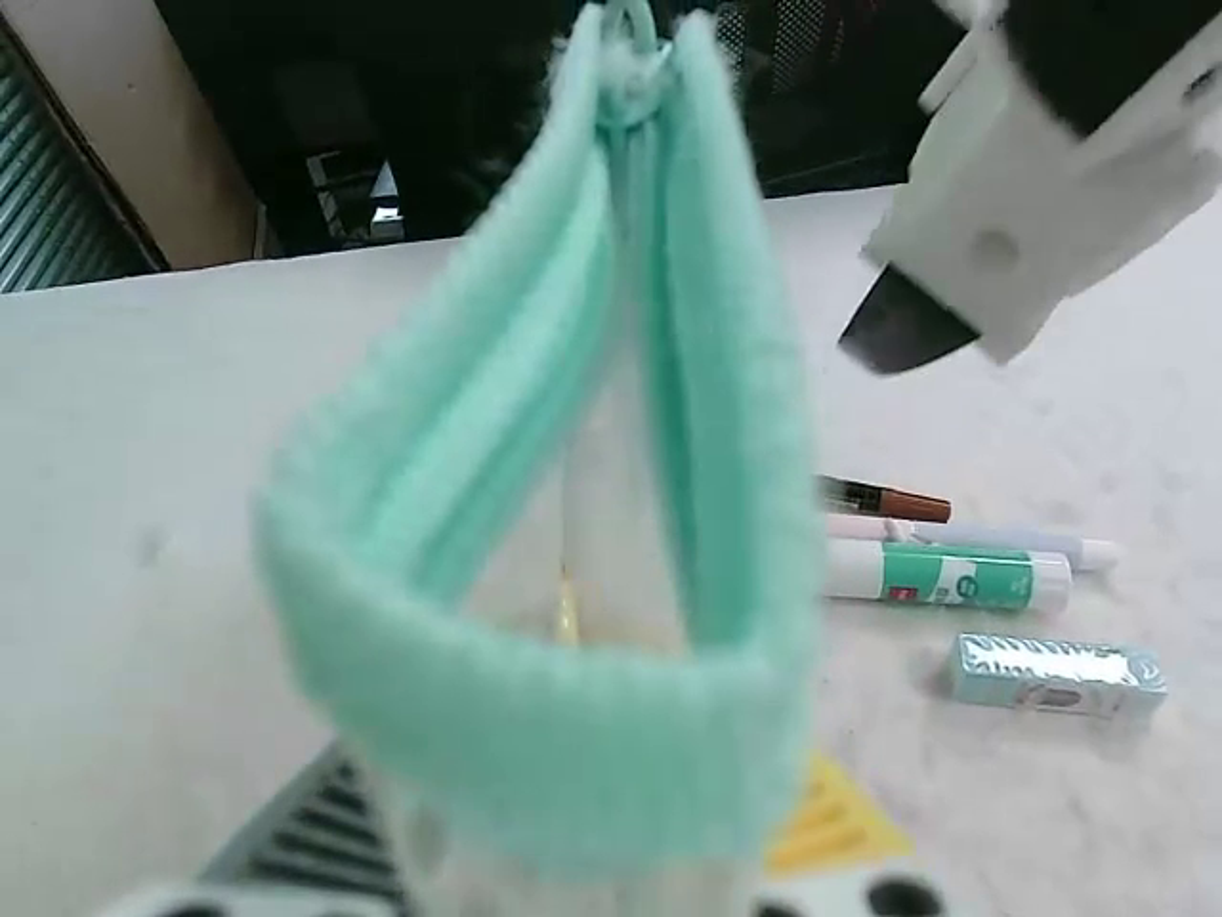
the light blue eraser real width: 2.1 centimeters
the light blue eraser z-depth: 26.3 centimeters
